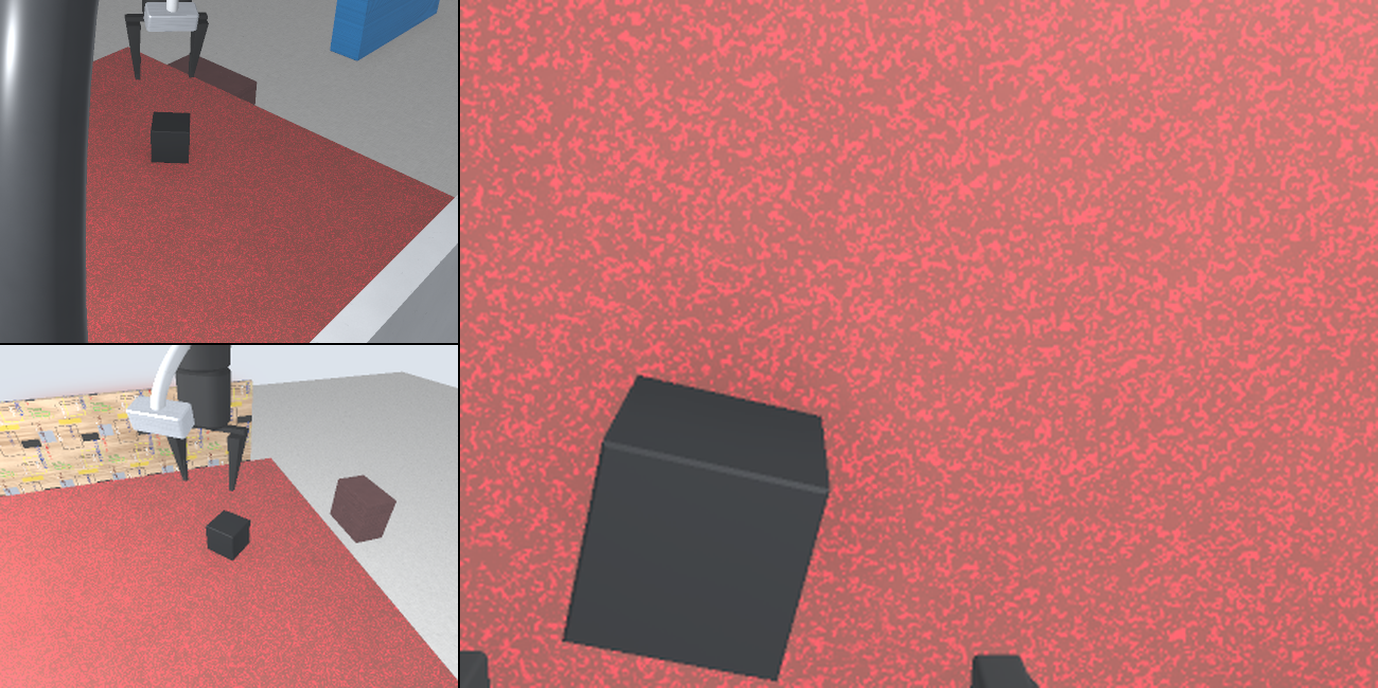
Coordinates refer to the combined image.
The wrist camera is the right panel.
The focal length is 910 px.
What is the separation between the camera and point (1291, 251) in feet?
0.902

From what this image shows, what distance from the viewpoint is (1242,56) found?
25.8 centimetres

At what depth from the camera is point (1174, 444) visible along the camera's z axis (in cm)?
28.6

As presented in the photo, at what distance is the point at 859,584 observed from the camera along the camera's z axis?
0.931 ft

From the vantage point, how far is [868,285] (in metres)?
0.260

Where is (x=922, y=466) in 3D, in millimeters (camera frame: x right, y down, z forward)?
(1, 37, 276)

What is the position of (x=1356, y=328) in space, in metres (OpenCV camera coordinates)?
(0.129, -0.005, 0.284)

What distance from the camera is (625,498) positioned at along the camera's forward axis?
209mm

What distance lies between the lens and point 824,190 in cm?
25.1

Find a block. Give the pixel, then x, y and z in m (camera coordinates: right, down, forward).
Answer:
(699, 528), at (-0.053, 0.044, 0.213)

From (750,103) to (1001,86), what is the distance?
0.068 m

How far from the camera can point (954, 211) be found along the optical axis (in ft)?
0.846
